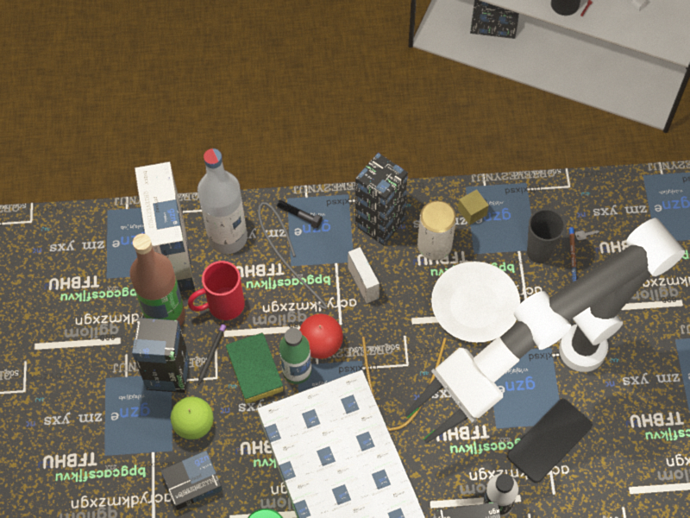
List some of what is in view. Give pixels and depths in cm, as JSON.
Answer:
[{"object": "bottle", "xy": [222, 206], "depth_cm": 236.6}, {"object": "bolt", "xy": [301, 213], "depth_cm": 254.8}]

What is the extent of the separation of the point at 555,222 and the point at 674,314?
283mm

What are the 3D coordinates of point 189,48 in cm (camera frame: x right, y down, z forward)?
(-44.1, -59.5, 374.0)

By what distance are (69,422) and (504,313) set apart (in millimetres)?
822

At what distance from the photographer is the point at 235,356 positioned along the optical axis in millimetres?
2407

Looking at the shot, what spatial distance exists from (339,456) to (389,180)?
1.647ft

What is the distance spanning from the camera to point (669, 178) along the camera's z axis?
260.0 centimetres

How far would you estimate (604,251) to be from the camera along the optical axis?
8.298 feet

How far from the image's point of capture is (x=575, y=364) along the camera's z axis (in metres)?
2.396

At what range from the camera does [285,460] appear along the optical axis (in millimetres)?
2290

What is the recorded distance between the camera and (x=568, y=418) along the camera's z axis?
237.1 centimetres

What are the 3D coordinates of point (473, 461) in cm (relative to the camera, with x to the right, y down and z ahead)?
(22.9, 36.0, 234.5)

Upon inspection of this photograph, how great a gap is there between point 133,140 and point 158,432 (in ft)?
4.621

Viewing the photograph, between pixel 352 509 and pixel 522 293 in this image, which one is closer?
pixel 352 509

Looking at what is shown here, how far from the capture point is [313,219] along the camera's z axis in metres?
2.536

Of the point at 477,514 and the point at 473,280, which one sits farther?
the point at 473,280

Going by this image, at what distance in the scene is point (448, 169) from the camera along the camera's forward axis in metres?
3.557

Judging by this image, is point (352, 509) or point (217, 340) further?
point (217, 340)
